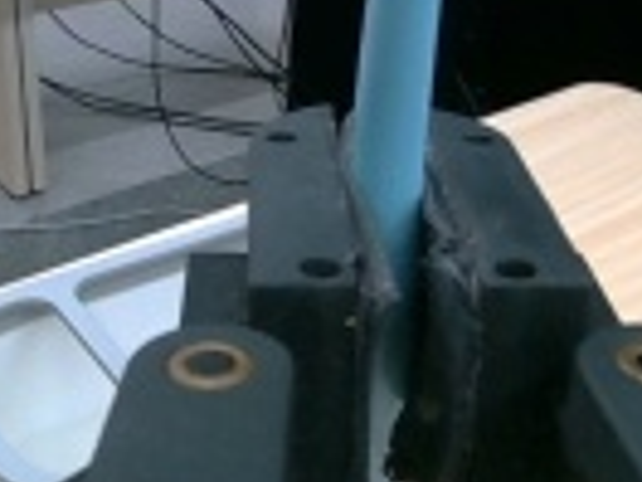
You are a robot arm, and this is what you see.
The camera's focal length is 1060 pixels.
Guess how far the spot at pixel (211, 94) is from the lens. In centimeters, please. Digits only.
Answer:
211.4
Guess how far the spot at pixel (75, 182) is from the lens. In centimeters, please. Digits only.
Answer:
182.3
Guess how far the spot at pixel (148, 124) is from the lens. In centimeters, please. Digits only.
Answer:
202.6
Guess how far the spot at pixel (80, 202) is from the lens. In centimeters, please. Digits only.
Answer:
177.3
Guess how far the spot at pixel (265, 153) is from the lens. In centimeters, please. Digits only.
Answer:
10.4
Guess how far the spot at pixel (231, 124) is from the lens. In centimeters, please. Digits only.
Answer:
202.6
